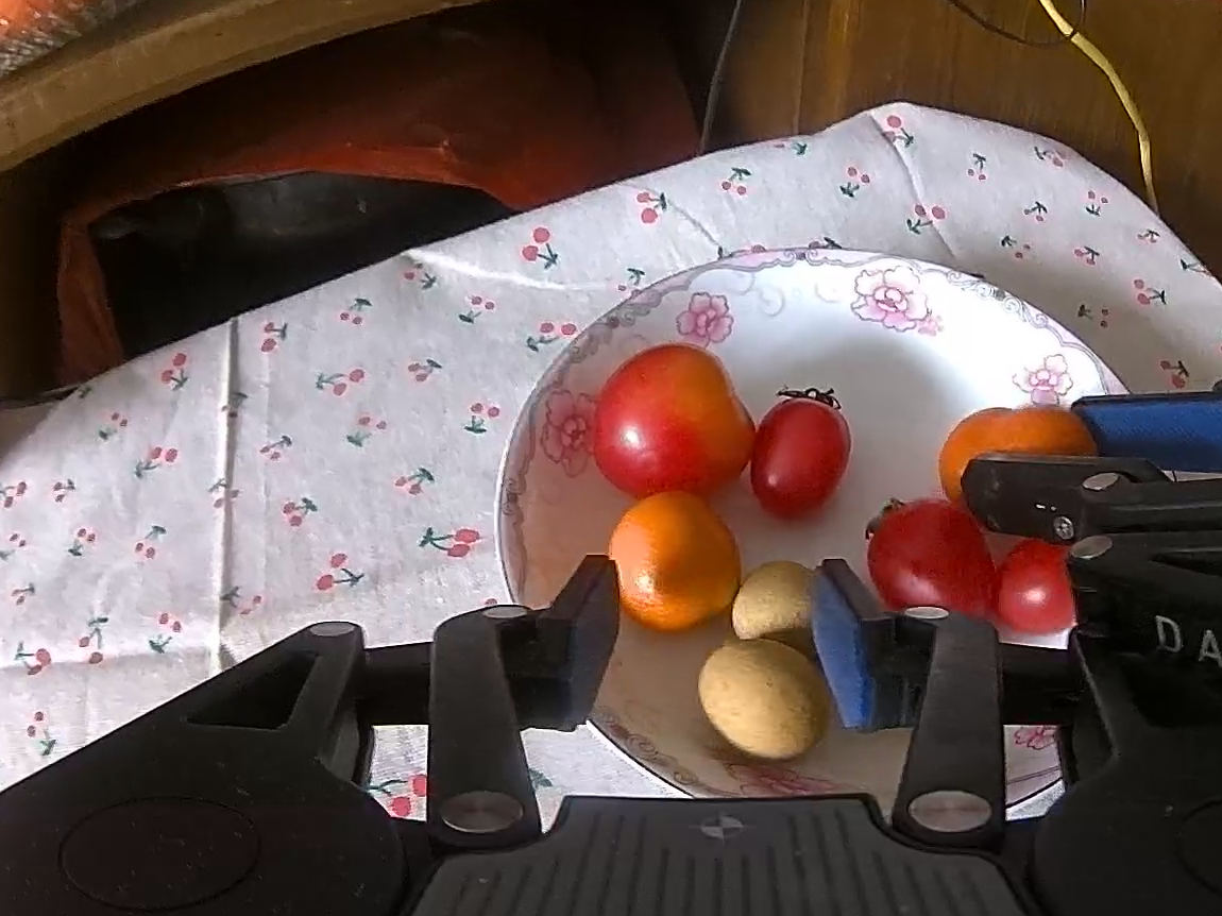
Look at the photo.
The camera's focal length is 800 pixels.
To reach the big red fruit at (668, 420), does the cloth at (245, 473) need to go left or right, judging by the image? right
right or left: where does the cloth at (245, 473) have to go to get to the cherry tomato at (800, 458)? right
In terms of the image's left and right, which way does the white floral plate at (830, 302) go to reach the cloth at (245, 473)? left
